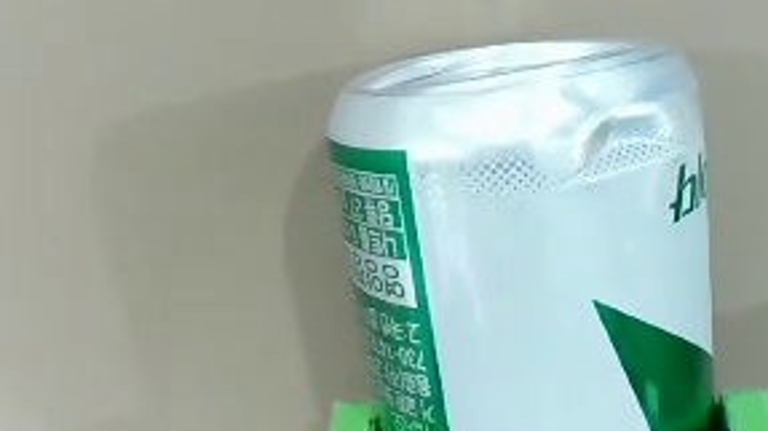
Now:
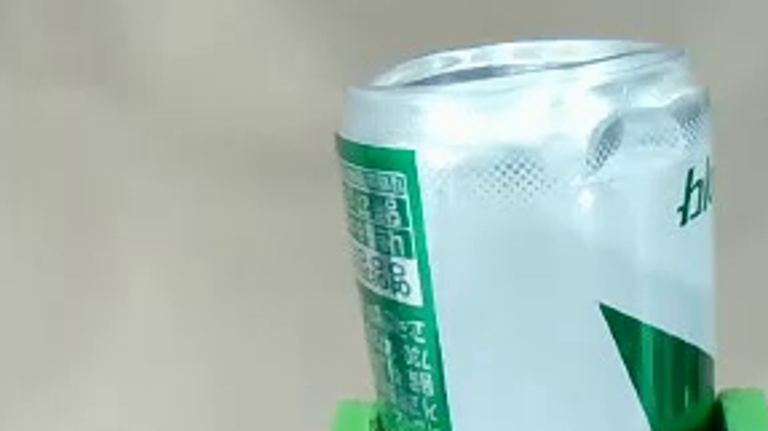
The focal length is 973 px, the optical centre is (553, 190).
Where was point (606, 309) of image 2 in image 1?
moved
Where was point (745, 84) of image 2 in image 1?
hidden
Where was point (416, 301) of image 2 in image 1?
moved
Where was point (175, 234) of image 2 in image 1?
out of view
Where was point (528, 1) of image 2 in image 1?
out of view
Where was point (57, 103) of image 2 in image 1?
out of view
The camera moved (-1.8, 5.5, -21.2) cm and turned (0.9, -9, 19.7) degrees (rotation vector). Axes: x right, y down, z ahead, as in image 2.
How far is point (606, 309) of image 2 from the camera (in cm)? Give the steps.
Match in image 1: it moved, so can't triangulate
Estimated depth ≈ 11.8 cm
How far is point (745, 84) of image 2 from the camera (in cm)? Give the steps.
Match in image 1: hidden, so can't triangulate
Estimated depth ≈ 38.4 cm
